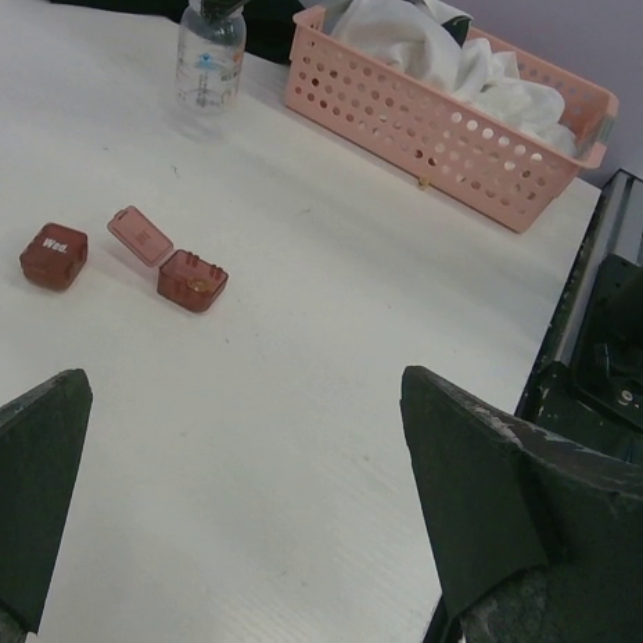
Where in the image do you see a closed box, and how far from the camera (in centimeters)?
<53, 255>, 31.8 cm

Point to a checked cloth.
not visible

Give the pixel coordinates of a white cloth.
<424, 47>

Give a pixel on the pink basket, and its distance along the optical axis in centimeters.
<452, 130>, 46.8 cm

Work out how far the open box seen at <193, 280> is from the camera's viewpoint. In centimeters, please. Leave out the unit.
33.2

